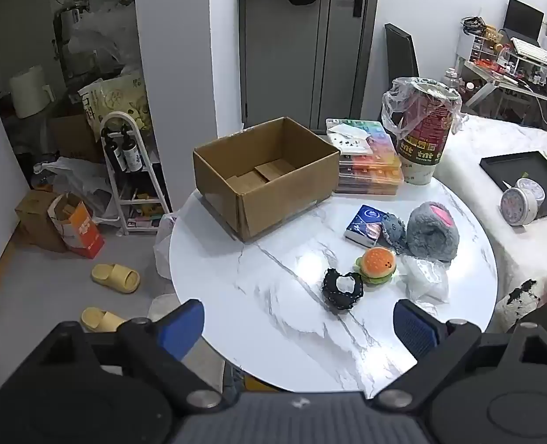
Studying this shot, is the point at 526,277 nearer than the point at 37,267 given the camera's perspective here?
Yes

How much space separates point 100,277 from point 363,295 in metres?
1.21

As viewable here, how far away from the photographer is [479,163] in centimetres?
115.7

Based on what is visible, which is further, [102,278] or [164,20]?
[102,278]

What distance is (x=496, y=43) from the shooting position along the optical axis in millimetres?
1475

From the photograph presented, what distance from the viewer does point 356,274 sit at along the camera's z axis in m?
0.45

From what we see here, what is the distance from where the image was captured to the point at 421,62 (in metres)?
1.78

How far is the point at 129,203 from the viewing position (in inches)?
53.68

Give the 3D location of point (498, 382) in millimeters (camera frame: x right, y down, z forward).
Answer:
(50, 37, 54)

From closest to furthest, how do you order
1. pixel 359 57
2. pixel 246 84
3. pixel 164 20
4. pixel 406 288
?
1. pixel 406 288
2. pixel 164 20
3. pixel 359 57
4. pixel 246 84

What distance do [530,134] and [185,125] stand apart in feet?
6.00

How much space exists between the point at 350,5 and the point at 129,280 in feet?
6.10

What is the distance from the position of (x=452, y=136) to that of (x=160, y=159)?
1.28 m

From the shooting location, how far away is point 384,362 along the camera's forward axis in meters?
0.37

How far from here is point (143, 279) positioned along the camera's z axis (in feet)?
4.30

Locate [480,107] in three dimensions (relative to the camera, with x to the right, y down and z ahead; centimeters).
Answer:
(133.7, -76.5, 173.3)

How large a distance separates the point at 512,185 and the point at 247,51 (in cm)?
162.6

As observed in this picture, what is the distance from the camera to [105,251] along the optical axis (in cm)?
141.1

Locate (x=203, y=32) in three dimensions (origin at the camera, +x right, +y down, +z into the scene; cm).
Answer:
(-23.5, -60.6, 90.4)

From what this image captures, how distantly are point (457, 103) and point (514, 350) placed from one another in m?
0.58

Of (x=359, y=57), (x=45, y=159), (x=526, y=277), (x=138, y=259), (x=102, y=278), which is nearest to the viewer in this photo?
(x=526, y=277)

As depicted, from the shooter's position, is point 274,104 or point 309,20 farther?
point 274,104

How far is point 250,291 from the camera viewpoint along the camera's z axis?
0.45m
